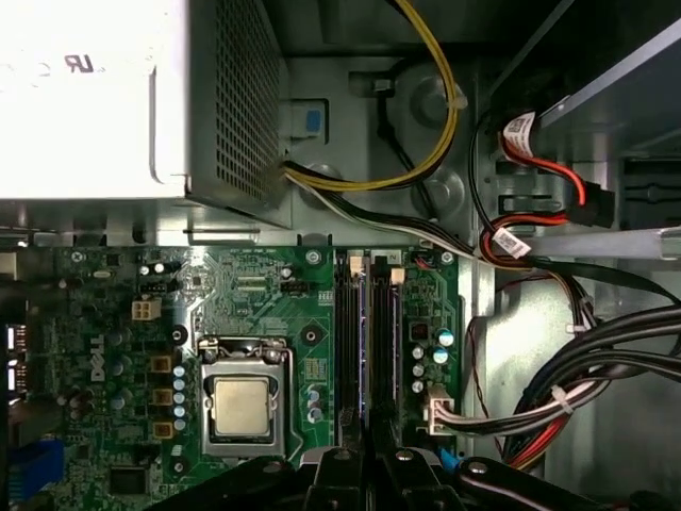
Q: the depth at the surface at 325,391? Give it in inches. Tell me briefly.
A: It's about 9.1in away.
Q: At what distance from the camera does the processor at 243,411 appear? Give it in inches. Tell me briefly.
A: Its depth is about 9.0in.
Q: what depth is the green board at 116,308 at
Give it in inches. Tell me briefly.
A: I'd estimate 9.2in.
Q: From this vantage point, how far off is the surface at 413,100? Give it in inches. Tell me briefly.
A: It's 9.3in away.
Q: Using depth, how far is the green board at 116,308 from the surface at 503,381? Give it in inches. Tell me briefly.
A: Looks like 8.8in.
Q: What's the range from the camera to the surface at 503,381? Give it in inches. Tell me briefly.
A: 9.6in.
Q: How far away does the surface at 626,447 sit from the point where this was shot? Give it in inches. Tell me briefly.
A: It's 9.7in away.
